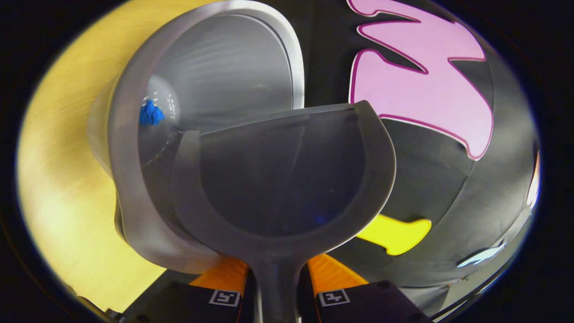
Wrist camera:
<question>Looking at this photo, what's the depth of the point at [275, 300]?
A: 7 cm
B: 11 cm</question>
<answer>A: 7 cm</answer>
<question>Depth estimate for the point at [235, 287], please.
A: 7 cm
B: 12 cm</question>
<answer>A: 7 cm</answer>
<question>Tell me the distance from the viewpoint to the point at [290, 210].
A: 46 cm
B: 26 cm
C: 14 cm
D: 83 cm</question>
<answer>C: 14 cm</answer>
